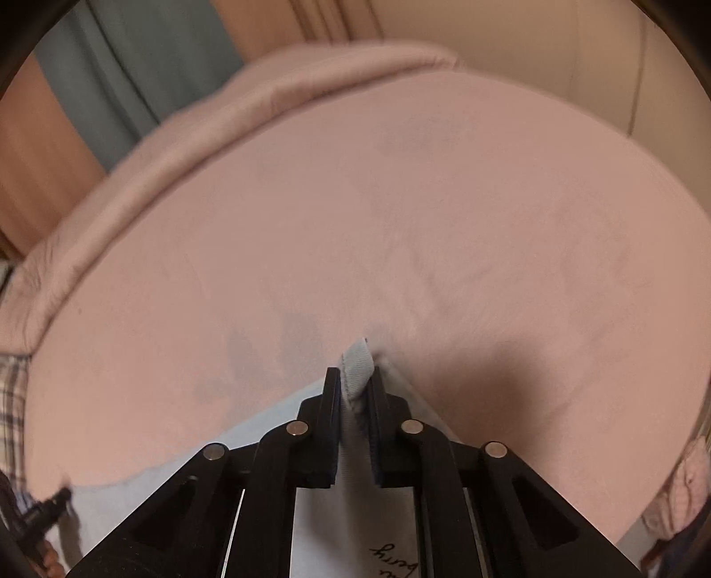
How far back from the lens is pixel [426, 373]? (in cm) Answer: Approximately 13.9 centimeters
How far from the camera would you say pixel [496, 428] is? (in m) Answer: Approximately 0.113 meters
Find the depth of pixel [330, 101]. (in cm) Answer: Approximately 41.1 centimeters
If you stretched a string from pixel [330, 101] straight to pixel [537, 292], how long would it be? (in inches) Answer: Approximately 19.1 inches
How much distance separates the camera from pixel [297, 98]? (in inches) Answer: Approximately 15.8 inches
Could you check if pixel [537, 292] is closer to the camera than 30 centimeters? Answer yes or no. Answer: Yes
